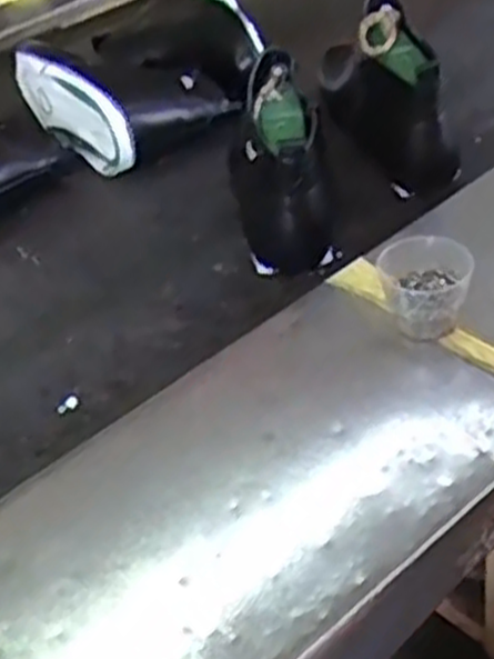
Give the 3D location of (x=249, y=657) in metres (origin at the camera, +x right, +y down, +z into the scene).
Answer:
(0.001, 0.172, 0.451)

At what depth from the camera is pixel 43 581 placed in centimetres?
50.8

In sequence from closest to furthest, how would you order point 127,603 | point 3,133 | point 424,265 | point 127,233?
point 127,603
point 424,265
point 127,233
point 3,133

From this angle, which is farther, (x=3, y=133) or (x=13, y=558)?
(x=3, y=133)

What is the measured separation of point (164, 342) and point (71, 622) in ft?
0.89

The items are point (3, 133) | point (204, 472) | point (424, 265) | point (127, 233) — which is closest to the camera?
point (204, 472)

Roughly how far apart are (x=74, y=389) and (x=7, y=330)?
10.4cm

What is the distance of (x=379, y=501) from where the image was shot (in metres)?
0.51

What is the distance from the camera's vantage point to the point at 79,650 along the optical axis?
18.66 inches

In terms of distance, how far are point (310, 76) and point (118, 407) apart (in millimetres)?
488

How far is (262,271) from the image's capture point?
0.76 m

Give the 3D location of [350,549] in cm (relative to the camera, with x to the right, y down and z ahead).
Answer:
(5.8, 12.5, 48.8)

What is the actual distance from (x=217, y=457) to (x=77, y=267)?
32.2 centimetres

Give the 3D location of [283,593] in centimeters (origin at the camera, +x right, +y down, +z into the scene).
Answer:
(2.0, 14.5, 47.3)

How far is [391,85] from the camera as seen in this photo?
769mm

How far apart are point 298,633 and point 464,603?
2.436 feet

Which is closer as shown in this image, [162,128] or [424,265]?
[424,265]

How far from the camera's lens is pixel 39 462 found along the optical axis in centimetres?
65.0

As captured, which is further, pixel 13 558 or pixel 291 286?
pixel 291 286

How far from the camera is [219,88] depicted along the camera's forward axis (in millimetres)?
933

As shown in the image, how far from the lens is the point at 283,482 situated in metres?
0.53

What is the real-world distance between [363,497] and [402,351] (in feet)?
0.43

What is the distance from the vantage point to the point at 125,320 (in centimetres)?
73.7
